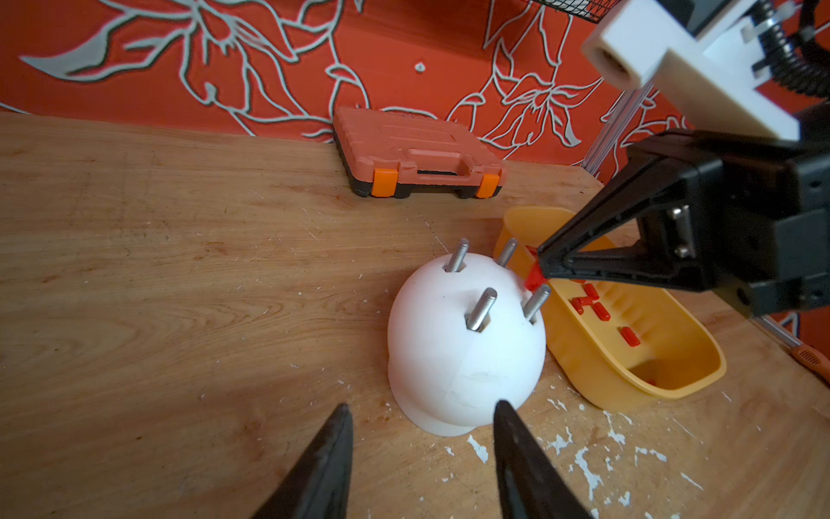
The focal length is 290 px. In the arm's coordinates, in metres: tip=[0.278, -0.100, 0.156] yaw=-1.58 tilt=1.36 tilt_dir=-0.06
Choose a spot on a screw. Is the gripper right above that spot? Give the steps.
Screw: pixel (480, 312)
Where the gripper would land: (364, 516)
Gap right in the image ~ 0.040 m
Gap up in the image ~ 0.065 m
Image right, in the arm's axes = (cos(yaw), sin(yaw)) = (cos(-1.58), sin(-1.58)) = (-0.009, -1.000)
Image up, in the arm's axes = (-sin(yaw), cos(yaw)) = (1.000, -0.009)
Move = gap right * image right + gap up * image up = 0.040 * (-0.009, -1.000) + 0.065 * (1.000, -0.009) = (0.065, -0.041) m
New position = tip + move = (0.278, -0.100) + (0.065, -0.041) = (0.343, -0.141) m
Distance to move = sqrt(0.065**2 + (-0.041)**2) = 0.077 m
Lined up (within 0.02 m)? 0.077 >= 0.02, so no
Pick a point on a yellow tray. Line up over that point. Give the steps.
Yellow tray: pixel (678, 361)
Where the gripper would land: (364, 516)
Gap right in the image ~ 0.320 m
Gap up in the image ~ 0.131 m
Image right, in the arm's axes = (cos(yaw), sin(yaw)) = (cos(-1.58), sin(-1.58)) = (-0.009, -1.000)
Image up, in the arm's axes = (-sin(yaw), cos(yaw)) = (1.000, -0.009)
Move = gap right * image right + gap up * image up = 0.320 * (-0.009, -1.000) + 0.131 * (1.000, -0.009) = (0.128, -0.321) m
New position = tip + move = (0.278, -0.100) + (0.128, -0.321) = (0.406, -0.421) m
Distance to move = sqrt(0.128**2 + (-0.321)**2) = 0.346 m
Lined up before the move (within 0.02 m)? 0.346 >= 0.02, so no
